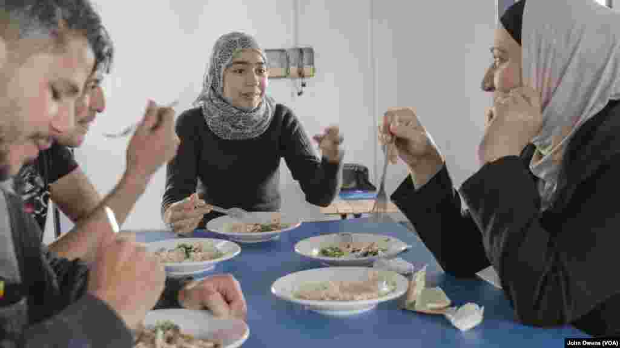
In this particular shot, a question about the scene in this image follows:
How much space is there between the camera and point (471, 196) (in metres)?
1.22

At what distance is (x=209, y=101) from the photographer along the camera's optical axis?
2.85m

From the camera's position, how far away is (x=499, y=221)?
1152mm

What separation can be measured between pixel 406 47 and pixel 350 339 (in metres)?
3.82

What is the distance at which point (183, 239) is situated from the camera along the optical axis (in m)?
1.83

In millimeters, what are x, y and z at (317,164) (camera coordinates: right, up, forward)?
(37, 45, 2816)

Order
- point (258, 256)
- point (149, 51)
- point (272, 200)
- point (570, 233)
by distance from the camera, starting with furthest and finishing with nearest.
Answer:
point (149, 51) → point (272, 200) → point (258, 256) → point (570, 233)

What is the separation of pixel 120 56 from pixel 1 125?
4.01 m

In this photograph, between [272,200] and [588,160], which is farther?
[272,200]

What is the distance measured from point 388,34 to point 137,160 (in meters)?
3.57

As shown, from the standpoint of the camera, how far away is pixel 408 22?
4547 mm

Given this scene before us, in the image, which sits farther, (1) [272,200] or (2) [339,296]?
(1) [272,200]

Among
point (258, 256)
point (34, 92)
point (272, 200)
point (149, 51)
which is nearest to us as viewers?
point (34, 92)

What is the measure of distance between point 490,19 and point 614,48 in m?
3.11

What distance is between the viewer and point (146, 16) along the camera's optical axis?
4.47 m

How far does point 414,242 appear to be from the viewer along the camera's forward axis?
1822 millimetres

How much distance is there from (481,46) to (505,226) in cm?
340

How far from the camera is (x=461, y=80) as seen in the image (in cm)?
440

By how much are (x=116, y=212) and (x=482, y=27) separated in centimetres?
353

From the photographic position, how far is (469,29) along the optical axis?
4328 millimetres

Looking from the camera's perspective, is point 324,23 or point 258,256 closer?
point 258,256

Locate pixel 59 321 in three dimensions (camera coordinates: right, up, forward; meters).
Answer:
(-0.31, -0.18, 0.71)

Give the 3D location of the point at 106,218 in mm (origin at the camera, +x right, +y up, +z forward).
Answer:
(-492, -107, 1385)
